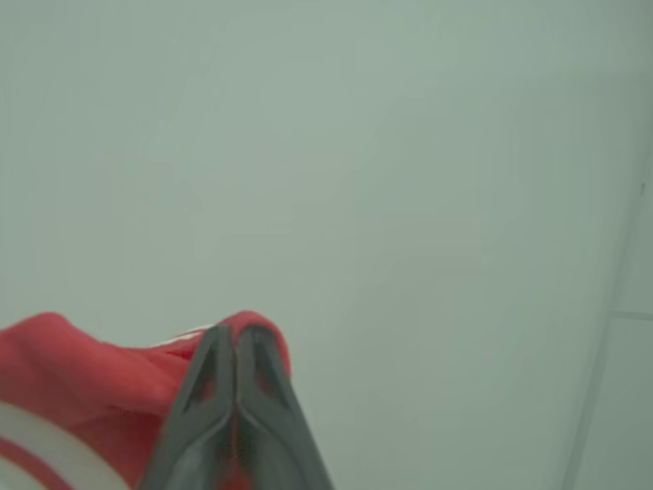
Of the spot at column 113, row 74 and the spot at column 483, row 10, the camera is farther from the spot at column 483, row 10.
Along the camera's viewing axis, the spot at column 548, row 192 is 93.8 cm out.
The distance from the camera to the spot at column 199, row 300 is 60.1 cm.
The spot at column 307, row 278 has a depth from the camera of 68.7 cm.
